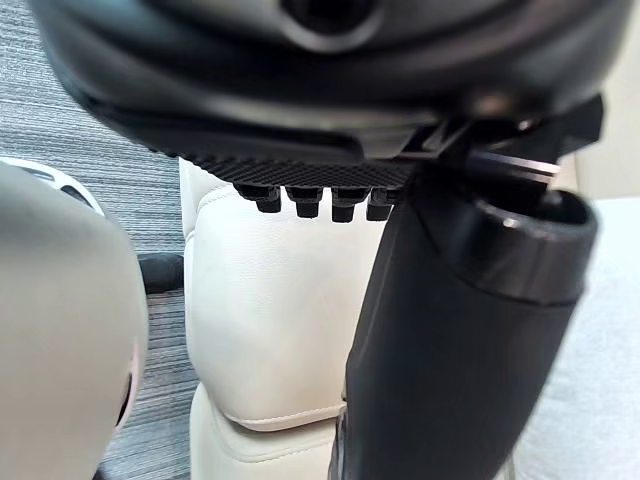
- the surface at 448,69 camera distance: 1.8 inches
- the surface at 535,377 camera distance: 2.2 inches
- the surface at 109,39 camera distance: 1.7 inches
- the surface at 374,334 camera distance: 2.6 inches
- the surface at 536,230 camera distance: 1.7 inches
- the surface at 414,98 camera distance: 1.8 inches
